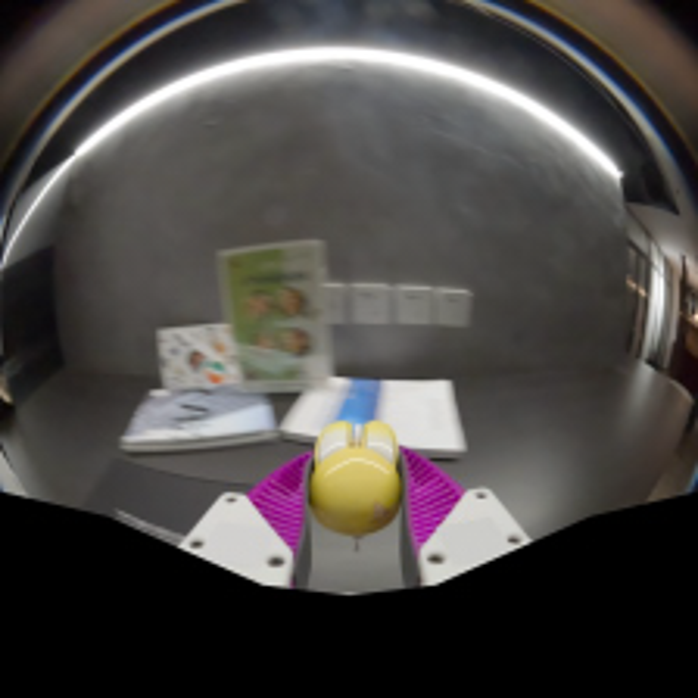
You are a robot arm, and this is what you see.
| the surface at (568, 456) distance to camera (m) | 0.350 |
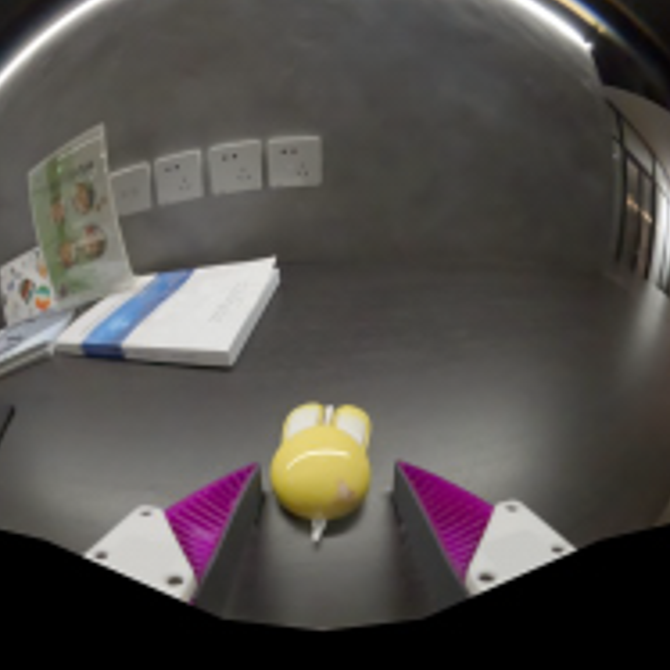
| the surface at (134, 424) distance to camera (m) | 0.227 |
